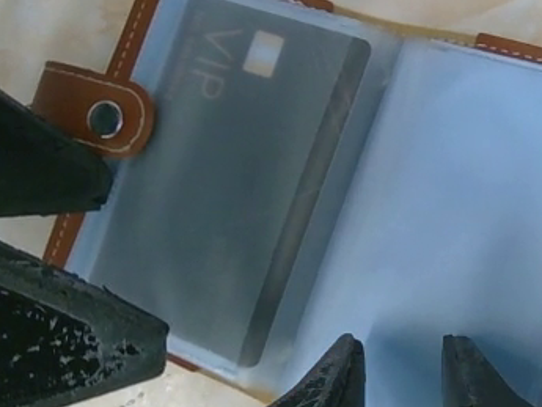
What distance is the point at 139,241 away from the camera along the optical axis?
0.190 meters

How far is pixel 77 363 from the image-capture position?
5.16 inches

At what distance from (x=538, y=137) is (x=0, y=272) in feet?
0.355

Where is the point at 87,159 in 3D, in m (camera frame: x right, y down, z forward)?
(-0.046, -0.011, 0.191)

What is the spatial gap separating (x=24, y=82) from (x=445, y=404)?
0.529 feet

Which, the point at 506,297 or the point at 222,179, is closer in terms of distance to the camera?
the point at 506,297

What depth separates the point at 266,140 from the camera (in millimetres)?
177

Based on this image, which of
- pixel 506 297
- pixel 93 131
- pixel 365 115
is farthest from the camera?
pixel 93 131

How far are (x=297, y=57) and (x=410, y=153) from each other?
3.9 cm

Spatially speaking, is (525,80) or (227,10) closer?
(525,80)

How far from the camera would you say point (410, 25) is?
17.9 centimetres

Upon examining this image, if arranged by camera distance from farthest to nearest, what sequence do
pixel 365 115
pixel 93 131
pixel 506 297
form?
pixel 93 131 > pixel 365 115 > pixel 506 297

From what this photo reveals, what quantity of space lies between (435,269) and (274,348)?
46 millimetres

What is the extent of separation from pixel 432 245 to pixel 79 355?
77 millimetres

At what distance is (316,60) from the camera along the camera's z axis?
0.174 meters

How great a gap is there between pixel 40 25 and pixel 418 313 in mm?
148

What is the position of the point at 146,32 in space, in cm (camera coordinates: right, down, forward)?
(-3.3, -4.7, 20.5)

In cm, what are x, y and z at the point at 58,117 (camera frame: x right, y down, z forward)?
(-5.5, -2.3, 20.1)

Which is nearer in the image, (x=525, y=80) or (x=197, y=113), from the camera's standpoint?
(x=525, y=80)

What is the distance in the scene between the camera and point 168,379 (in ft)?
0.631

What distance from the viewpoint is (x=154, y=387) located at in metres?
0.194

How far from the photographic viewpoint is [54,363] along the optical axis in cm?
12.9

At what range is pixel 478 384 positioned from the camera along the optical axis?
0.105 m
